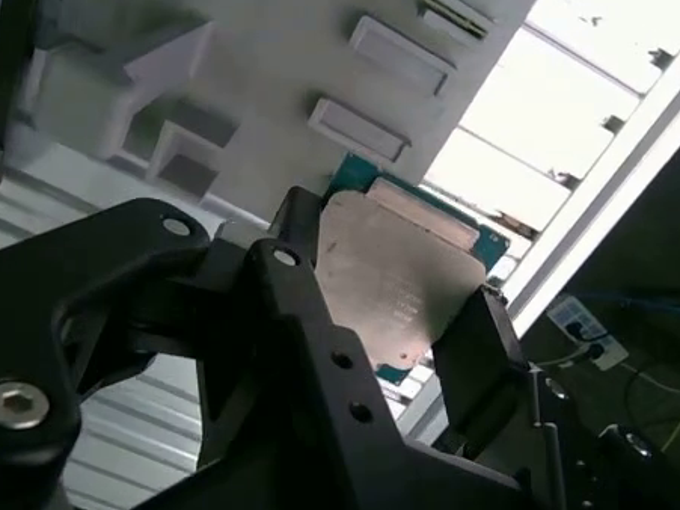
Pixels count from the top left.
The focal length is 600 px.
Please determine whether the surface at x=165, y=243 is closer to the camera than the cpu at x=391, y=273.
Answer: yep
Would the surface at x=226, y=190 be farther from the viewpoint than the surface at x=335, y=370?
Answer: yep
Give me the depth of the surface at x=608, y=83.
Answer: 0.333 meters
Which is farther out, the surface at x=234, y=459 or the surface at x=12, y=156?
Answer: the surface at x=12, y=156
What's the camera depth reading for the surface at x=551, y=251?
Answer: 0.381 meters
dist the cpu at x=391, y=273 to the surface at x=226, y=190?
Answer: 0.238 meters
